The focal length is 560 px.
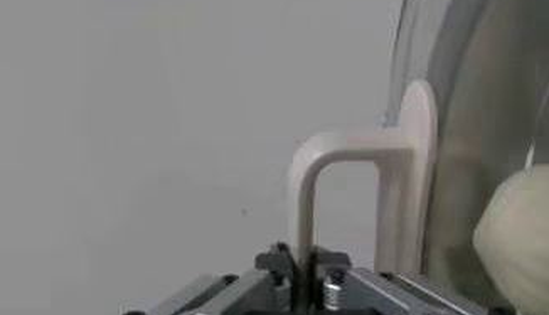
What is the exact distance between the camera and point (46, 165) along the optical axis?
1.738ft

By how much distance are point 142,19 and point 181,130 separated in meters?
0.109

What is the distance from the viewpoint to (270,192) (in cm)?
53.3

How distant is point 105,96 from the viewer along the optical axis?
51.6cm

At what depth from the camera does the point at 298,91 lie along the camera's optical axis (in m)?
0.517

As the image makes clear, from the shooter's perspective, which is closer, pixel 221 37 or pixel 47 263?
pixel 221 37

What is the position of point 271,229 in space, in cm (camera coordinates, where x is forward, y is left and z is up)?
(53.9, 0.3, -6.9)

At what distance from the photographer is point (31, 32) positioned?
0.509 m

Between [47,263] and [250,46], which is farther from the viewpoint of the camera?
[47,263]

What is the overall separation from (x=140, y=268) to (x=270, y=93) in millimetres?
212

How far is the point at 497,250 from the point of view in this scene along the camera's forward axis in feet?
0.908

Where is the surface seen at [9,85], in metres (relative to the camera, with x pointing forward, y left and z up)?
(0.518, 0.252, 0.069)

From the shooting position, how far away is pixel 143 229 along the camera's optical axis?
53.7 cm

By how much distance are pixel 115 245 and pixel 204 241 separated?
8.6 cm

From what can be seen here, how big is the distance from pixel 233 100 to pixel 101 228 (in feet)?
0.582

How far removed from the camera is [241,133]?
20.59 inches
